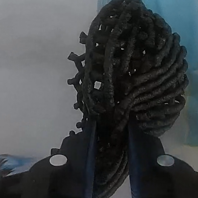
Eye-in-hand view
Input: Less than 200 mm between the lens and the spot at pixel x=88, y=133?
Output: Yep.
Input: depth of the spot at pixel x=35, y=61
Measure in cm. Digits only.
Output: 24.3
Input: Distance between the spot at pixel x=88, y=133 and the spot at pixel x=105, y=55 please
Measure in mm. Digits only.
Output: 40
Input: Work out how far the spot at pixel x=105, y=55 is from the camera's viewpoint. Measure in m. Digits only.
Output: 0.111
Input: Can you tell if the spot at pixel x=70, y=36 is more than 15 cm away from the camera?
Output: Yep.
